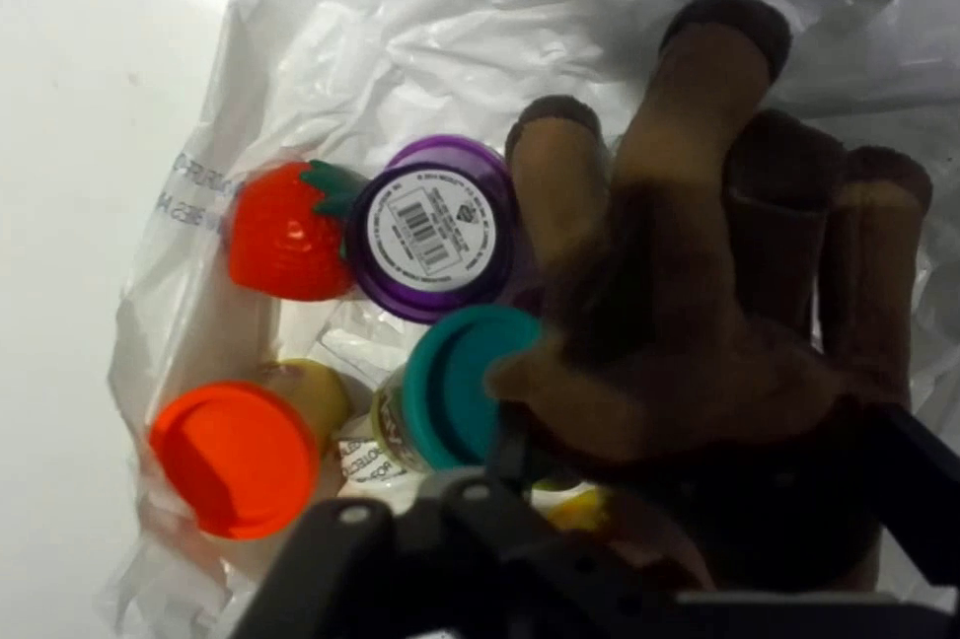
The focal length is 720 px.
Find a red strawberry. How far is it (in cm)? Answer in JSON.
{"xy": [293, 209], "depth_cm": 21.6}
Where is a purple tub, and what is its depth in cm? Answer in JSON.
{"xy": [429, 234], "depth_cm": 20.4}
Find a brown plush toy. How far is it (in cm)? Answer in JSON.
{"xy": [688, 401], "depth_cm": 14.0}
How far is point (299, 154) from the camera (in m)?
0.23
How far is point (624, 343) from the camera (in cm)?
14.8
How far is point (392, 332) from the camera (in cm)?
26.6
